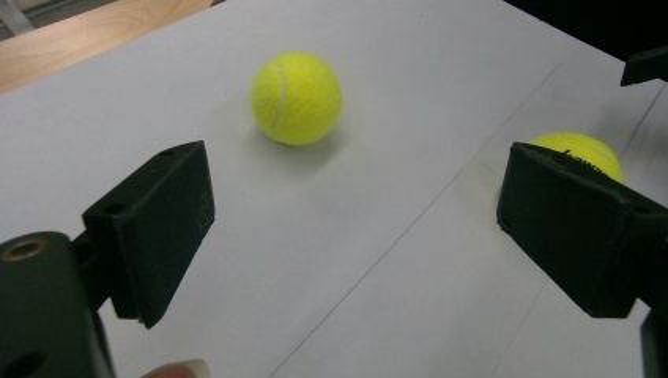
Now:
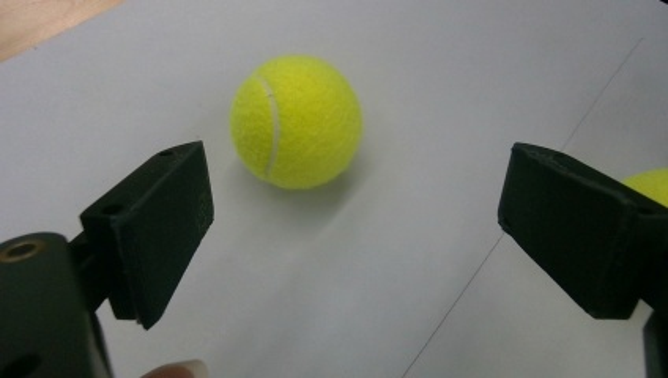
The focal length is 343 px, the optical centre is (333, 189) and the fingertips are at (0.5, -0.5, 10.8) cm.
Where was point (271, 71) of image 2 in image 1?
[280, 58]
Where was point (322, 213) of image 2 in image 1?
[312, 166]
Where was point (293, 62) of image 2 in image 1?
[296, 53]
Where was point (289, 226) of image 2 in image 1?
[287, 172]
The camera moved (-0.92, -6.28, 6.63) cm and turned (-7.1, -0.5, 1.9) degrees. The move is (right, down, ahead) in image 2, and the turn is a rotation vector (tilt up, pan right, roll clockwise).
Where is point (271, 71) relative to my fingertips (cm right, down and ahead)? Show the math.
Same point in image 1: (280, 58)
Lens distortion: small
Without the rotation = (280, 58) rotated by (7.1, 0.5, -1.9) degrees = (275, 9)
Parallax in y = 9 − 71 = -62 px
Pixels from centre = 9 − 189 = -180 px
Depth = (focal length × move down − pixels from centre × move ahead) / parallax = (343 × (-6.28) − (-180) × 6.63) / (-62) = (-2154.04 − (-1193.4)) / (-62) = -960.64 / (-62) = 15.5 cm
Right of the camera = (x − centre x) × depth / focal length = (271 − 333) × 15.5 / 343 = -2.8 cm
Down from the camera = (y − centre y) × depth / focal length = (71 − 189) × 15.5 / 343 = -5.3 cm
From the fingertips = (right, down, depth) − fingertips = (-2.8, -5.3, 15.5) − (0.5, -0.5, 10.8) = (-3.3, -4.8, 4.7) cm
Would closing now pinch that exact spot? no
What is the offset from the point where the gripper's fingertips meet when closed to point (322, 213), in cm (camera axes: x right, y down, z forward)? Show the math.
Same point in image 1: (312, 166)
Lens distortion: small
Without the rotation = (312, 166) rotated by (7.1, 0.5, -1.9) degrees = (313, 123)
Parallax in y = 123 − 213 = -90 px
Pixels from centre = 123 − 189 = -66 px
Depth = (focal length × move down − pixels from centre × move ahead) / parallax = (343 × (-6.28) − (-66) × 6.63) / (-90) = (-2154.04 − (-437.58)) / (-90) = -1716.46 / (-90) = 19.1 cm
Right of the camera = (x − centre x) × depth / focal length = (322 − 333) × 19.1 / 343 = -0.6 cm
Down from the camera = (y − centre y) × depth / focal length = (213 − 189) × 19.1 / 343 = 1.3 cm
From the fingertips = (right, down, depth) − fingertips = (-0.6, 1.3, 19.1) − (0.5, -0.5, 10.8) = (-1.1, 1.8, 8.3) cm
Would closing now pinch that exact spot? no
